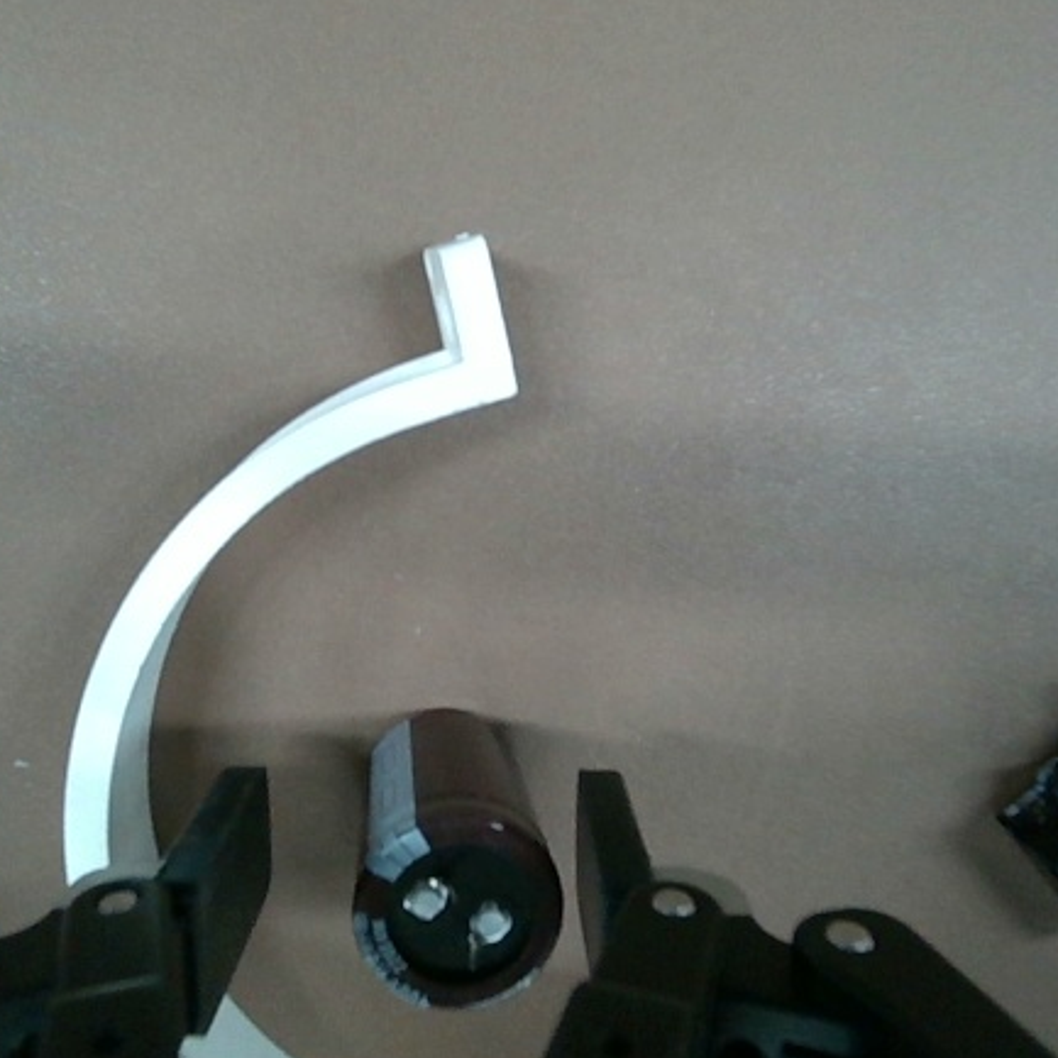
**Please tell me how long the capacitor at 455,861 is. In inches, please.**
1.9 inches.

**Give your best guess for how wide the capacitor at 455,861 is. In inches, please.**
1.1 inches.

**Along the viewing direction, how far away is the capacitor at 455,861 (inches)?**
5.2 inches.

